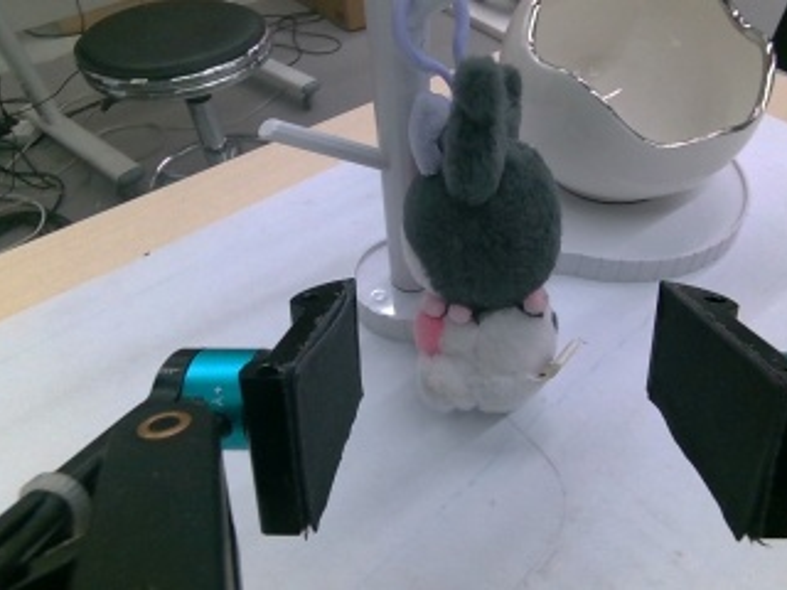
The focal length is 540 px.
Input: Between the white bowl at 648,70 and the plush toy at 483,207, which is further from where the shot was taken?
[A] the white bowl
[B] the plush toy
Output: A
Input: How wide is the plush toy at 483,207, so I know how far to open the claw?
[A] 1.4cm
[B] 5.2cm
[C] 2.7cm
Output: B
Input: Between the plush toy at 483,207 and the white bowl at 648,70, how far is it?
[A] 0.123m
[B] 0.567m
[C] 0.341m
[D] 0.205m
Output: D
